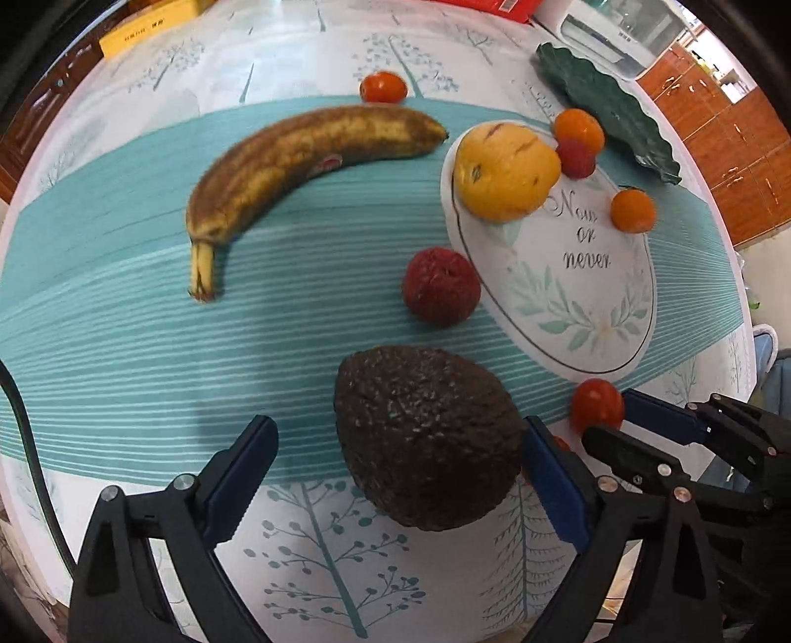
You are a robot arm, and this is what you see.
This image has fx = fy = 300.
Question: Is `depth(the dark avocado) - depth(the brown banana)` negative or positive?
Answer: negative

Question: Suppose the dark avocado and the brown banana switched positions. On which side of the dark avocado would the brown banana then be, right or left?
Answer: right

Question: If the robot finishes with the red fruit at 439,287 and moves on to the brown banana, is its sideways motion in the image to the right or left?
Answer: left

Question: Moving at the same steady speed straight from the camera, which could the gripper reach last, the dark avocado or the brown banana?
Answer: the brown banana

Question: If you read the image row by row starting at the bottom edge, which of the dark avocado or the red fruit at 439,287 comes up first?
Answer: the dark avocado

